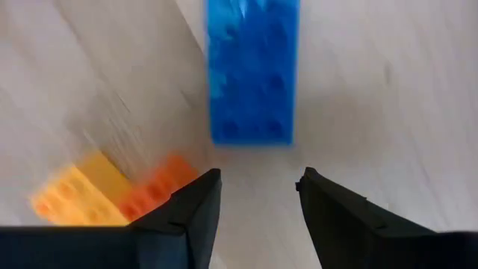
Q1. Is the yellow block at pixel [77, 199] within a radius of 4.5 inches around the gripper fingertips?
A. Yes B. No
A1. A

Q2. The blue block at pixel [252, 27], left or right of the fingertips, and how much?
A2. Left by 0.2 inches

